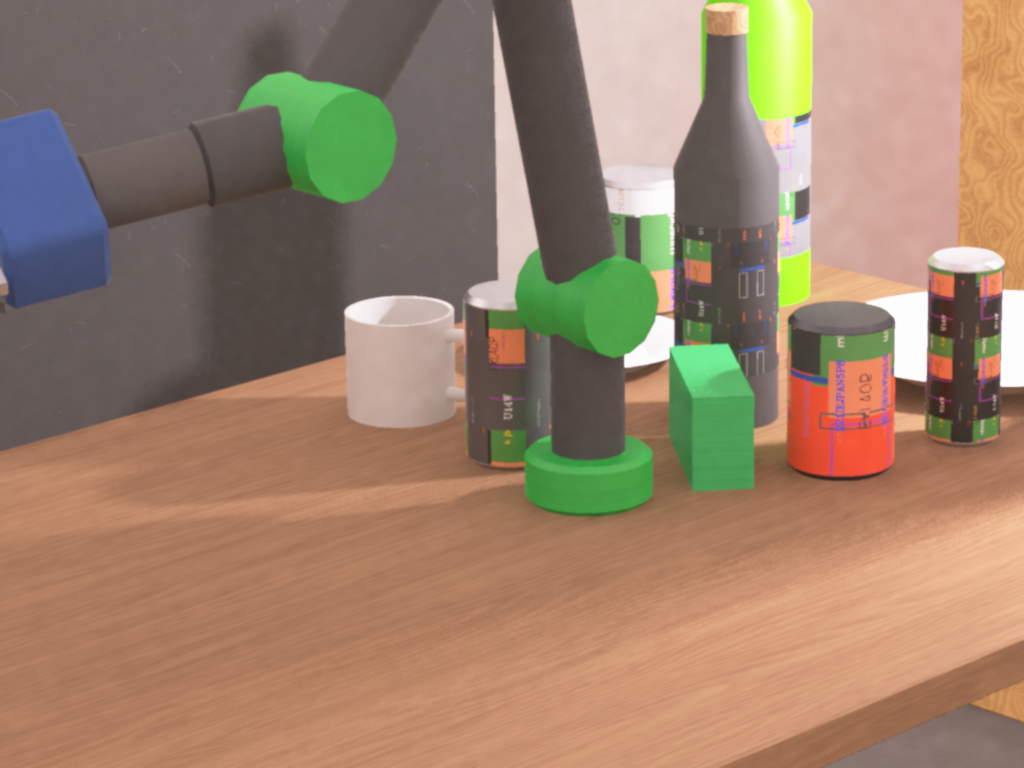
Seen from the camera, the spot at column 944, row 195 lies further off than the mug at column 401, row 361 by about 2.86 m.
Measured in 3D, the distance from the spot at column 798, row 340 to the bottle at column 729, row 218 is 0.13 m.
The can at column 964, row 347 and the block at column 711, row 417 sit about 0.20 m from each other.
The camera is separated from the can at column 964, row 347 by 2.48 m.
